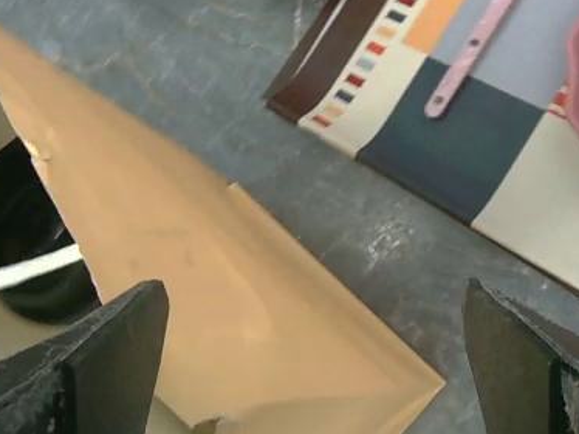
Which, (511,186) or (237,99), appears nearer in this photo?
(511,186)

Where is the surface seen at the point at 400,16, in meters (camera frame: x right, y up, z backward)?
(0.081, 0.147, -0.438)

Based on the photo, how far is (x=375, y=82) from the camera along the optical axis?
0.433 metres

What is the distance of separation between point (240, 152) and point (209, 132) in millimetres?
34

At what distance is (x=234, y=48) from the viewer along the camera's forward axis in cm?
49.1

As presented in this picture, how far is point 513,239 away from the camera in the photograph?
14.50 inches

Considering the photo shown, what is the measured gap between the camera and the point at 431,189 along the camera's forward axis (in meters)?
0.397

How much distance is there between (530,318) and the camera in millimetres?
116

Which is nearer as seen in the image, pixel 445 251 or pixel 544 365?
pixel 544 365

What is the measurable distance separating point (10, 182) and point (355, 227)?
0.738 feet

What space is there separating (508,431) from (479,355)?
0.023m

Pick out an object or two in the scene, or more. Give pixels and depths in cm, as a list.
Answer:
- striped placemat (496,106): 39.5 cm

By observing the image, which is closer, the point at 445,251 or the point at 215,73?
the point at 445,251

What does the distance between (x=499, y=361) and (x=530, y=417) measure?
1.9cm

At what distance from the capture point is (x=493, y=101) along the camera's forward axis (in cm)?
39.6

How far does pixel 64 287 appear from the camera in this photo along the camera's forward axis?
24.8 centimetres

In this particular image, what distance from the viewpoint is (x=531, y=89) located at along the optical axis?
38.8 cm

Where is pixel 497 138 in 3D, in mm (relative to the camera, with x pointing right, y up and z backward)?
(136, 51, -389)
